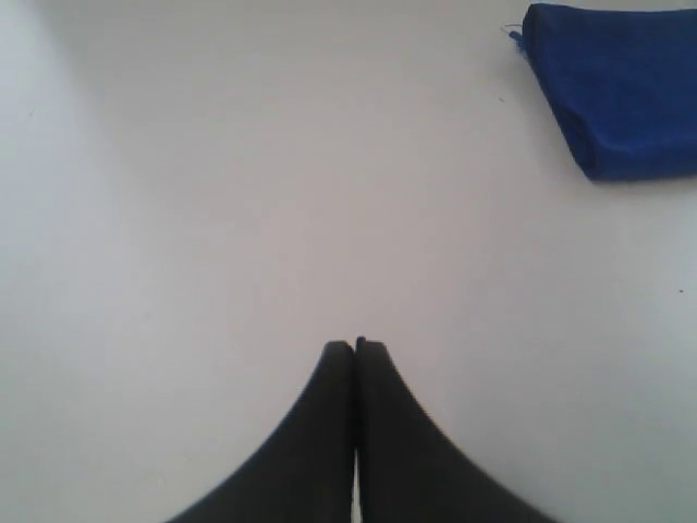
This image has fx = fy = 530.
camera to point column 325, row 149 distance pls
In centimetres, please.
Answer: About 36.6 centimetres
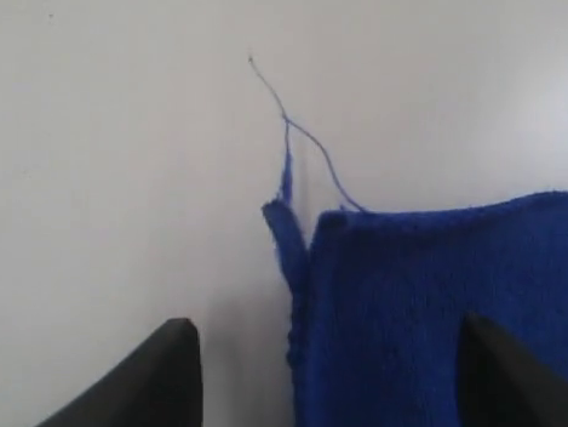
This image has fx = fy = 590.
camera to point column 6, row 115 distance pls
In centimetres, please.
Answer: About 15.9 centimetres
